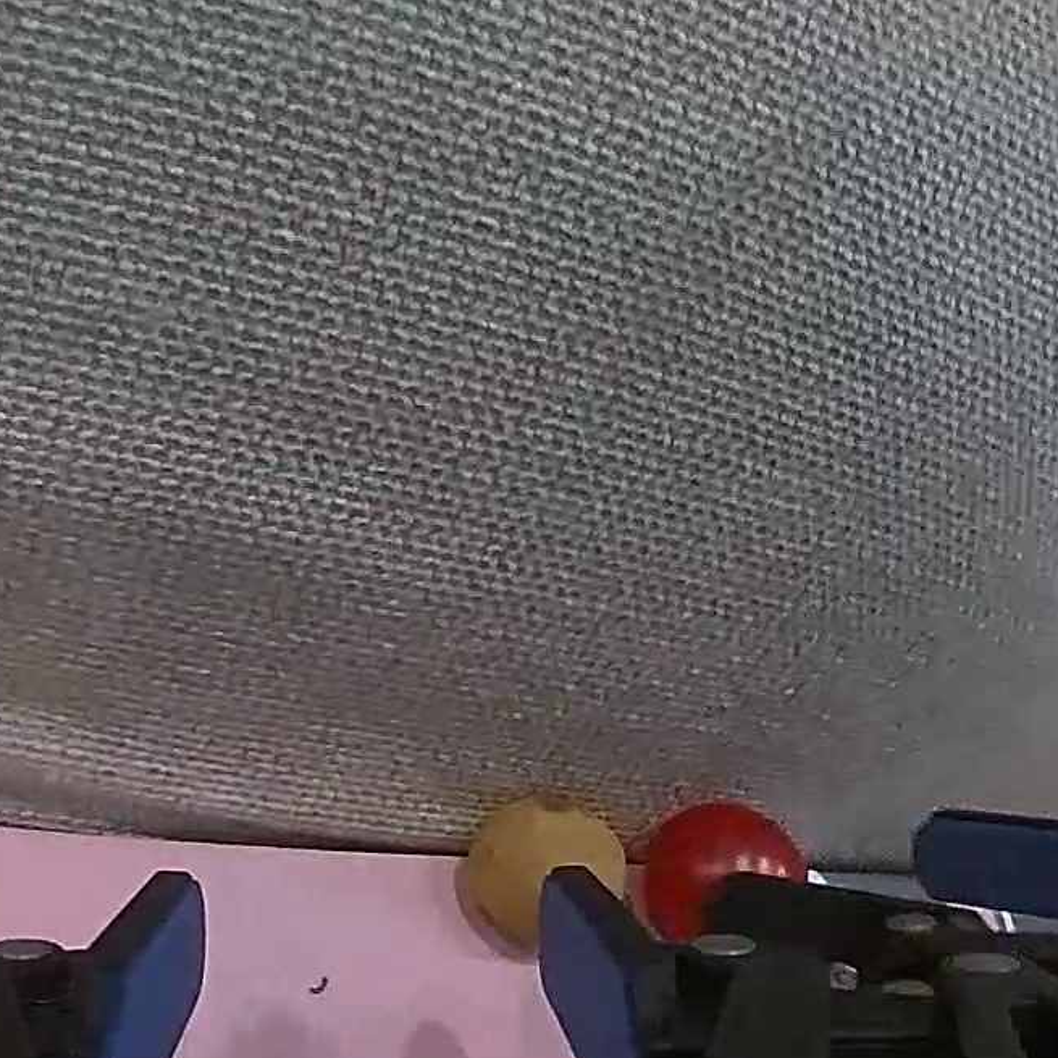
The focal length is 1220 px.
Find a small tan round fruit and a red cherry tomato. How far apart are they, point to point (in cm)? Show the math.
Small tan round fruit: pixel (522, 826), depth ≈ 21.2 cm
Red cherry tomato: pixel (719, 840), depth ≈ 22.1 cm
Offset across the image ≈ 3.9 cm
Depth offset = 22.1 − 21.2 = 0.9 cm
Total distance = √(offset across the image² + depth offset²) = √(3.9² + 0.9²) = 4.0 cm
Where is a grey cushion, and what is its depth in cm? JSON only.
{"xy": [361, 191], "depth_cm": 14.8}
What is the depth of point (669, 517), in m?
0.187
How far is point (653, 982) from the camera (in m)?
0.104
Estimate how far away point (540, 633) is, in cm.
19.7
